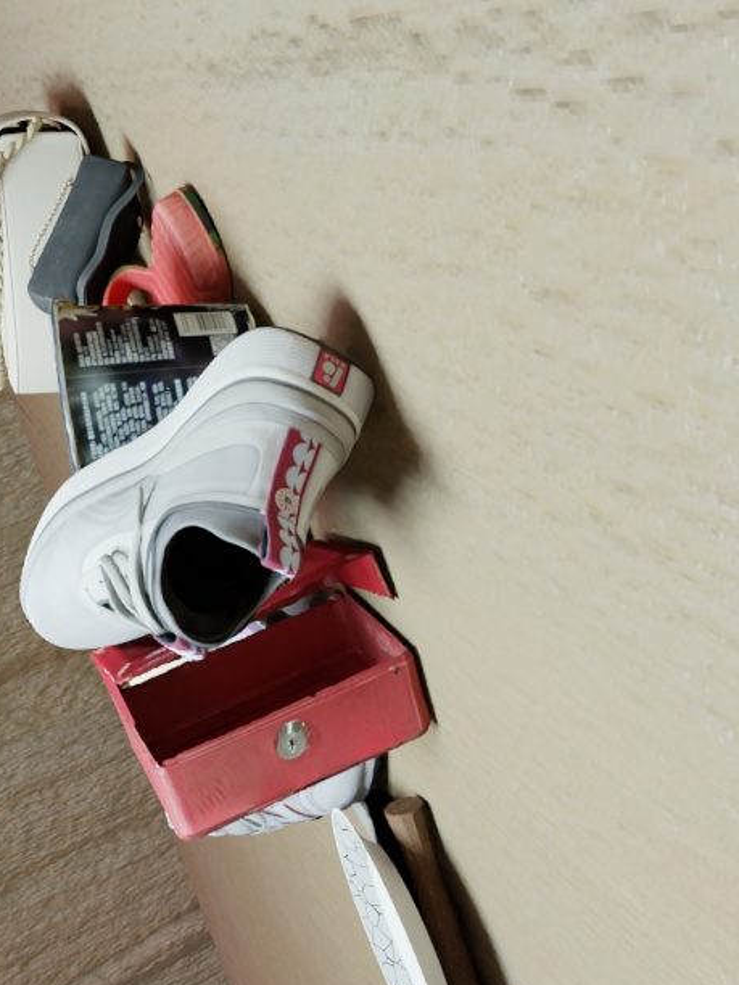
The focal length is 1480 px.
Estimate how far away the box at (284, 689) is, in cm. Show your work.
Edge pixels: (118, 715), (395, 592)
Physical size ~ 16.9 cm
Apparent size = sqrt((395 - 118)**2 + (715 - 592)**2) = 303 px
Distance from the camera = focal length * physical size / apparent size = 1480 * 16.9 / 303 = 82.5 cm
